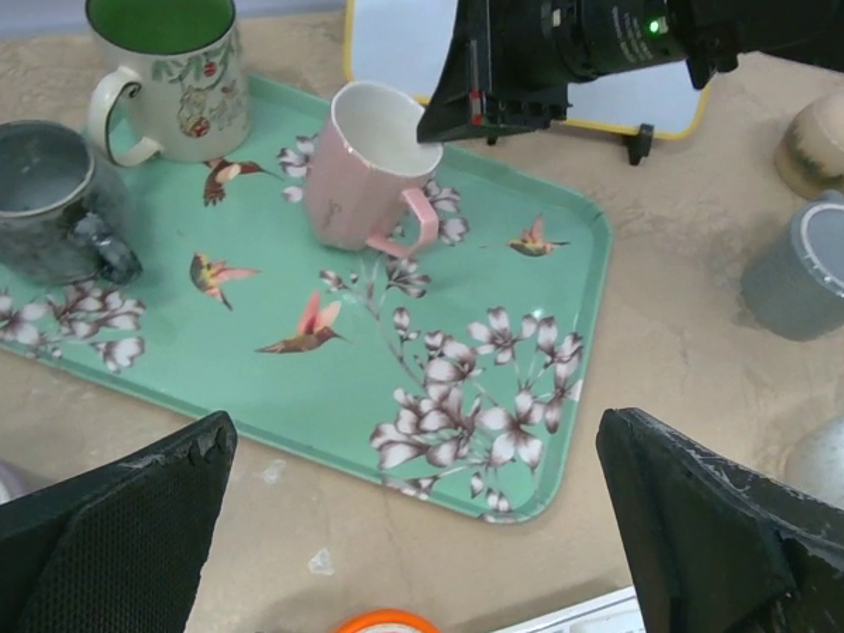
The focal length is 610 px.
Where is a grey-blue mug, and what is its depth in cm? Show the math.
Pixel: (40, 188)
Edge pixels: (28, 120), (58, 283)
Span in pixels = √((58 - 28)² + (283 - 120)²) = 166 px
Real span ≈ 10.9 cm
Depth = focal length · real span / span in pixels = 610 · 10.9 / 166 = 40.1 cm
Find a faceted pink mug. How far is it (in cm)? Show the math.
Pixel: (354, 176)
Edge pixels: (365, 246), (390, 86)
Span in pixels = √((390 - 365)² + (246 - 86)²) = 162 px
Real span ≈ 11.6 cm
Depth = focal length · real span / span in pixels = 610 · 11.6 / 162 = 43.7 cm
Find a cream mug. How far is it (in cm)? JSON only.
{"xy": [840, 144], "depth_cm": 57.5}
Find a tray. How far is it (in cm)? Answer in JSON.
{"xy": [420, 395], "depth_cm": 45.1}
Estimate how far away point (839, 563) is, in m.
0.07
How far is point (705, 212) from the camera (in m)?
0.60
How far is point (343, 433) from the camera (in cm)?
42.8
